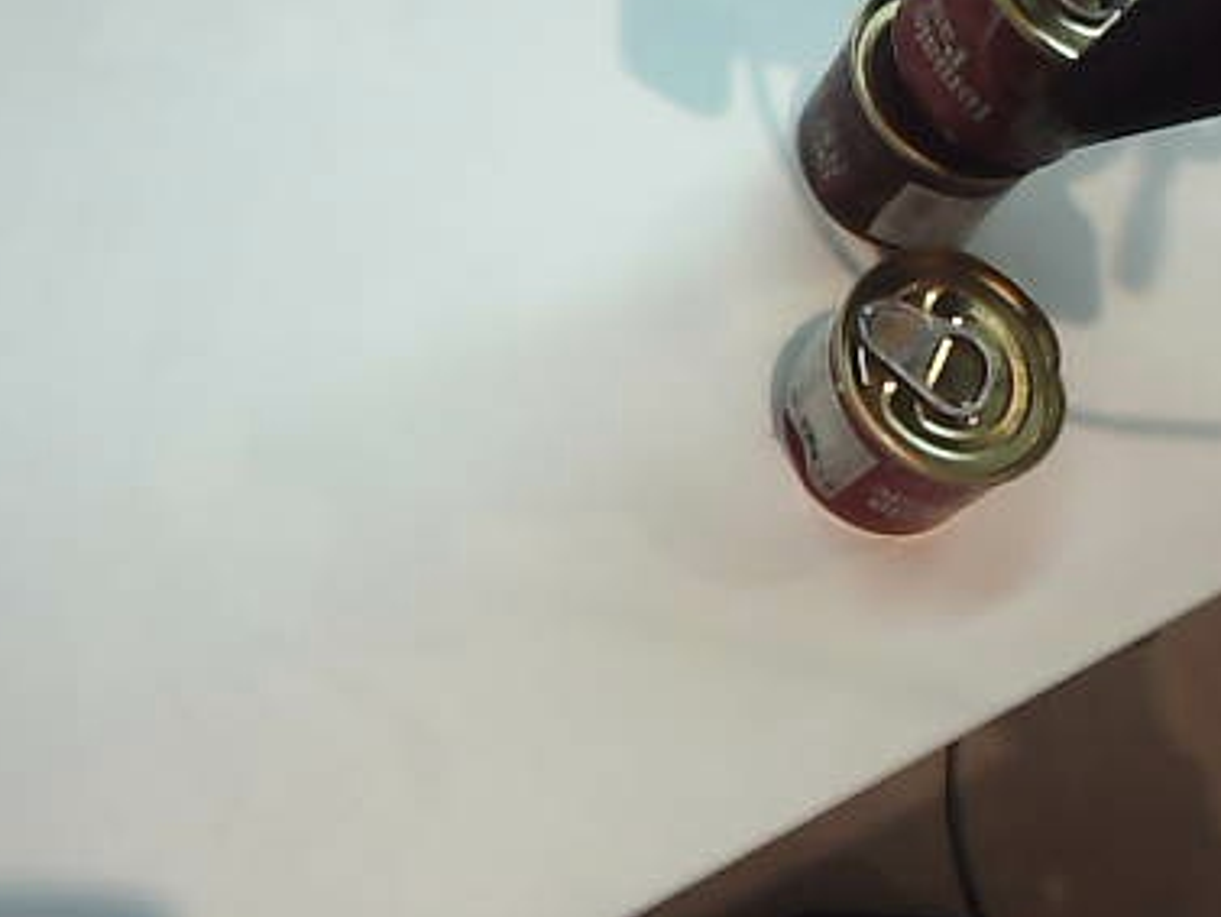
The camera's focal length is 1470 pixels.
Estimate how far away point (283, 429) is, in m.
0.289
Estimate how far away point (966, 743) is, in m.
0.335
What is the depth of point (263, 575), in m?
0.279
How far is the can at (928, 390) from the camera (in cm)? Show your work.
Physical span ~ 6.3 cm
Endpoints: (820, 499), (1026, 293)
Apparent span = sqrt((1026 - 820)**2 + (499 - 293)**2) = 291 px
Depth = focal length * physical span / apparent span = 1470 * 6.3 / 291 = 31.8 cm
